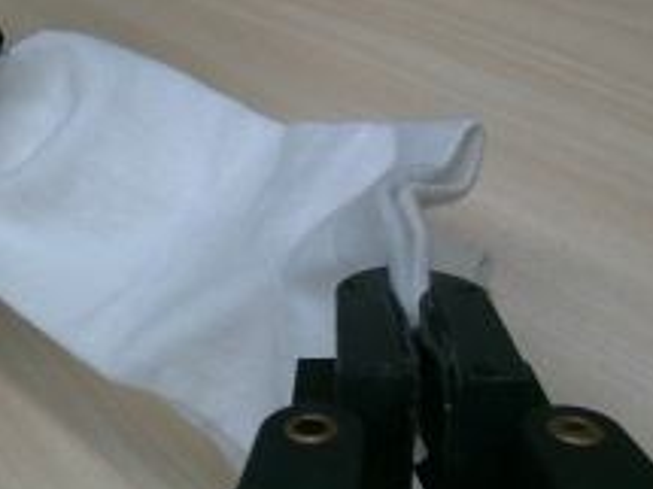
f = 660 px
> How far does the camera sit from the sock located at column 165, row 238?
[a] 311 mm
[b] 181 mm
b
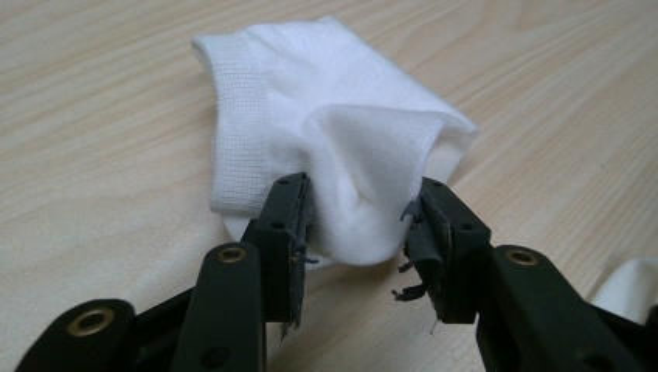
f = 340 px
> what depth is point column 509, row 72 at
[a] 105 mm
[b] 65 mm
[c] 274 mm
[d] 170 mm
d
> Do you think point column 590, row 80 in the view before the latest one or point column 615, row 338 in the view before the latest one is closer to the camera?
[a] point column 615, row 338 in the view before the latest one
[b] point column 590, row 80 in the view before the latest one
a
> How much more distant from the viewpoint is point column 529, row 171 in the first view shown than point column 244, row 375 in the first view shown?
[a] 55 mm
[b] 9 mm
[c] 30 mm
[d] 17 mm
a
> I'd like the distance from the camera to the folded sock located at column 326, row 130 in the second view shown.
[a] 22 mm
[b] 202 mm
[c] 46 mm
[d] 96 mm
d
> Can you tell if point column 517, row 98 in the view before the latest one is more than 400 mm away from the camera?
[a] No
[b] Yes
a
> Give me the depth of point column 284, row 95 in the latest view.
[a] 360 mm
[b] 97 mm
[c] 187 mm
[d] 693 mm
b
